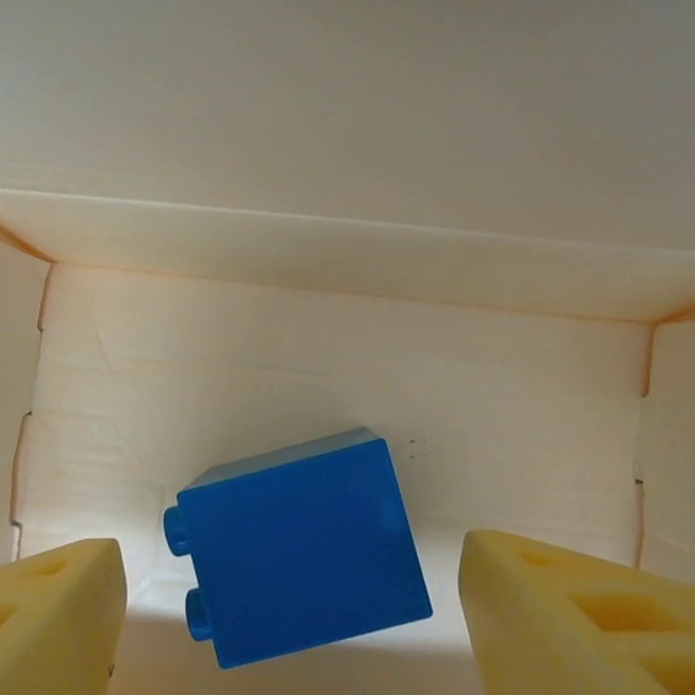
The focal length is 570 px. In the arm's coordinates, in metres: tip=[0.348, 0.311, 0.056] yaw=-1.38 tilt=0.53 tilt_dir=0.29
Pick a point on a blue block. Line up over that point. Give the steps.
Blue block: at (294, 535)
Where the gripper would land: (293, 555)
Gap right in the image ≈ 0.000 m
Gap up in the image ≈ 0.003 m
Image right, in the arm's axes = (cos(yaw), sin(yaw)) = (cos(-1.38), sin(-1.38)) = (0.190, -0.982)
Image up, in the arm's axes = (-sin(yaw), cos(yaw)) = (0.982, 0.190)
Move = gap right × image right + gap up × image up = 0.000 × (0.190, -0.982) + 0.003 × (0.982, 0.190) = (0.003, 0.001) m
New position = tip + move = (0.348, 0.311) + (0.003, 0.001) = (0.351, 0.312) m
Distance to move = √(0.003² + 0.001²) = 0.003 m
Lined up before the move (within 0.02 m)? 0.003 < 0.02, so yes
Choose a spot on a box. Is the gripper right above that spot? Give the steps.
Box: at (230, 230)
Where the gripper would land: (293, 555)
Gap right in the image ≈ -0.010 m
Gap up in the image ≈ 0.056 m
Image right, in the arm's axes = (cos(yaw), sin(yaw)) = (cos(-1.38), sin(-1.38)) = (0.190, -0.982)
Image up, in the arm's axes = (-sin(yaw), cos(yaw)) = (0.982, 0.190)
Move = gap right × image right + gap up × image up = -0.010 × (0.190, -0.982) + 0.056 × (0.982, 0.190) = (0.053, 0.020) m
New position = tip + move = (0.348, 0.311) + (0.053, 0.020) = (0.401, 0.331) m
Distance to move = √(0.053² + 0.020²) = 0.057 m
Lined up (within 0.02 m)? 0.057 ≥ 0.02, so no
